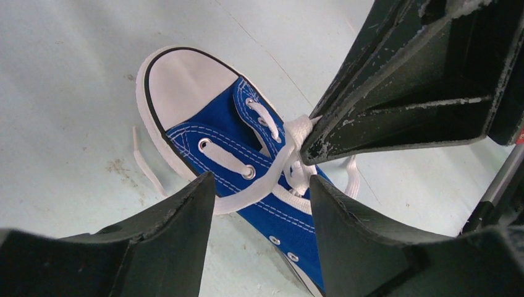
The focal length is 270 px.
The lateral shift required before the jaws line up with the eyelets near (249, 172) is 0.3 inches to the left.
